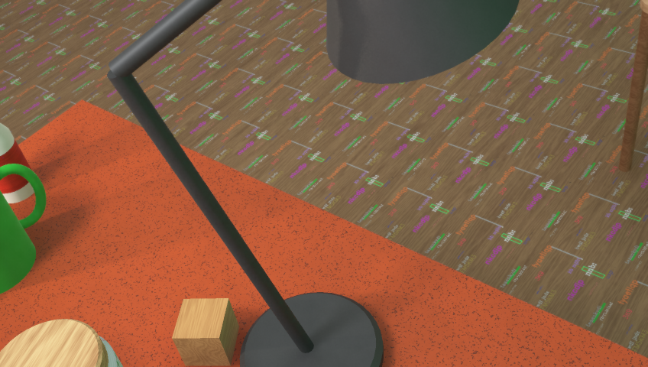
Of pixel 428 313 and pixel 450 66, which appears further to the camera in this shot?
pixel 428 313

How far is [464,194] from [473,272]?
0.243 m

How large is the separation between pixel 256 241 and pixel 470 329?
0.223m

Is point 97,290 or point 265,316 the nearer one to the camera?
point 265,316

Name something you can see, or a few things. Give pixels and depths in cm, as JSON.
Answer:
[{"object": "cube", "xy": [206, 332], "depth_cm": 60.9}]

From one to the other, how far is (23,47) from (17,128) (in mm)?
499

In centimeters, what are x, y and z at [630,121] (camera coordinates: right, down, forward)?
(68.8, -13.8, 171.1)

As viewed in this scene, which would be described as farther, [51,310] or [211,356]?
[51,310]

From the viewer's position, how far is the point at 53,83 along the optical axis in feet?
8.159

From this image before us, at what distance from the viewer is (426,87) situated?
7.113 ft

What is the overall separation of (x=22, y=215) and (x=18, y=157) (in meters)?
0.061

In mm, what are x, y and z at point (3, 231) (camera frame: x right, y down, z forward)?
(-297, 44, 706)

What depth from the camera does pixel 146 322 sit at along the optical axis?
0.677 meters

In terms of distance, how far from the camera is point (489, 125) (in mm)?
2007

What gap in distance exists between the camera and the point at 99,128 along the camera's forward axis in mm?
901

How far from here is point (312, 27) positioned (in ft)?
8.194

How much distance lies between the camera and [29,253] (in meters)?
0.746

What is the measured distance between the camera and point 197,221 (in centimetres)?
76.1
